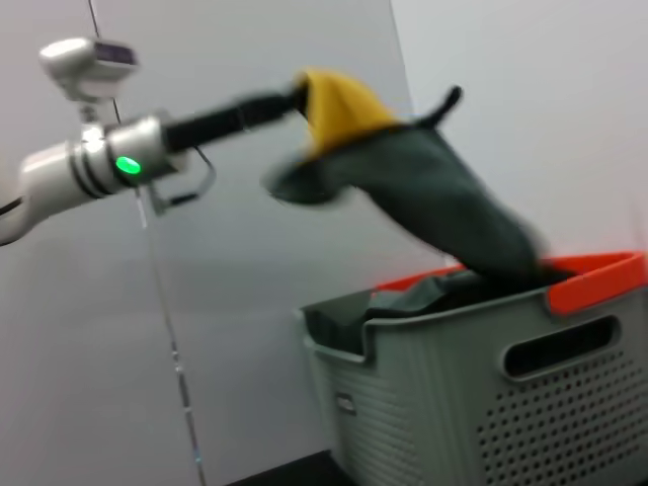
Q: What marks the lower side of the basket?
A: Rows of small round holes
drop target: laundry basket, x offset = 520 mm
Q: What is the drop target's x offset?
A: 520 mm
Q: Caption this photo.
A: A robot arm lifts a dark and yellow cloth item over a basket.
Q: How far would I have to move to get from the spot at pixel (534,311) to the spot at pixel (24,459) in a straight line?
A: Approx. 0.567 m
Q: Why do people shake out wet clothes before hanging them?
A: Shaking them out loosens wrinkles and helps them dry more evenly.
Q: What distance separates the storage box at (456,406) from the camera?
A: Approx. 0.467 m
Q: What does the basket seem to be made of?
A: Molded plastic
